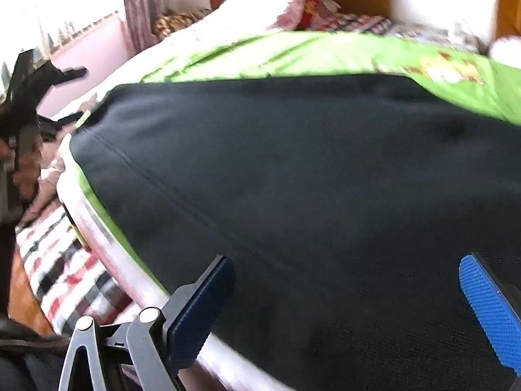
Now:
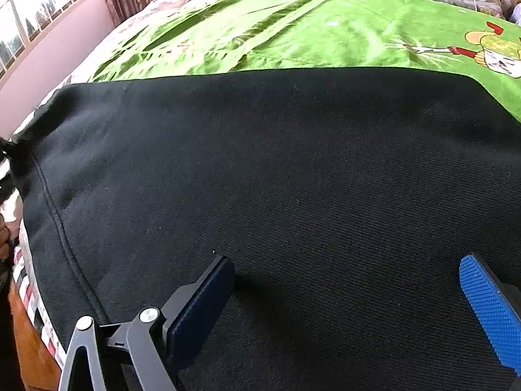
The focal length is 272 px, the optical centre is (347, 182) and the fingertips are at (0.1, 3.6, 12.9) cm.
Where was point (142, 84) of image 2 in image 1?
[190, 85]
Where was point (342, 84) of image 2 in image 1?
[334, 83]
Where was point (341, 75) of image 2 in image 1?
[333, 79]
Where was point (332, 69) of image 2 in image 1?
[327, 76]
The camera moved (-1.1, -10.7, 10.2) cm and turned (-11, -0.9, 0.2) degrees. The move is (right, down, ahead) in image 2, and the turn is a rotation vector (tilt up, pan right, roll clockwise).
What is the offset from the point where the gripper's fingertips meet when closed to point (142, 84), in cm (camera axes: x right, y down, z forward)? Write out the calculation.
In image 1: (190, 85)
Lens distortion: significant, but it mostly cancels in the depth
Without the rotation = (190, 85) rotated by (11, 0.9, -0.2) degrees = (181, 23)
Parallax in y = 23 − 84 = -61 px
Pixels from centre = 23 − 182 = -159 px
Depth = (focal length × move down − pixels from centre × move ahead) ÷ parallax = (272 × (-10.7) − (-159) × 10.2) ÷ (-61) = (-2910.4 − (-1621.8)) ÷ (-61) = -1288.6 ÷ (-61) = 21.1 cm
Right of the camera ≈ -21.6 cm
Down from the camera ≈ -10.4 cm
Offset = (right, down, depth) − fingertips = (-21.6, -10.4, 21.1) − (0.1, 3.6, 12.9) = (-21.7, -14.0, 8.2) cm
Between the fingers? no
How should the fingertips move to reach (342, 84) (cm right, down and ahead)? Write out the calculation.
In image 1: (334, 83)
Lens distortion: too large to triangulate
Depth by eye ≈ 16.5 cm
Right of the camera ≈ -0.3 cm
Down from the camera ≈ -6.3 cm
Offset = (right, down, depth) − fingertips = (-0.3, -6.3, 16.5) − (0.1, 3.6, 12.9) = (-0.4, -9.9, 3.6) cm
Between the fingers? no
